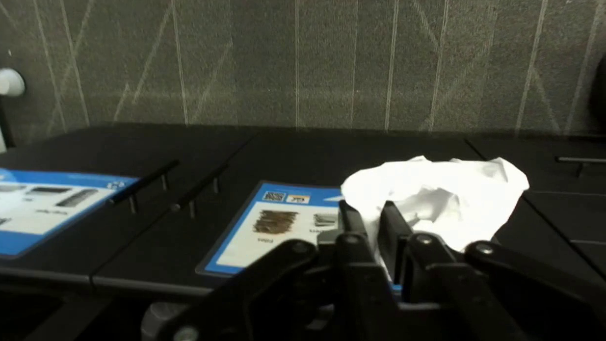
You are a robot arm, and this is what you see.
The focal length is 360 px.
How far back from the lens is the point at column 21, row 290? No need to be exact. 34 centimetres
Which of the two, the point at column 296, row 281 or the point at column 283, row 57, is further from the camera? the point at column 283, row 57
I want to know how far the point at column 489, row 147 is from the camera. No need to be exact. 72 centimetres
distance camera the point at column 529, row 249
No need to be exact. 37 centimetres
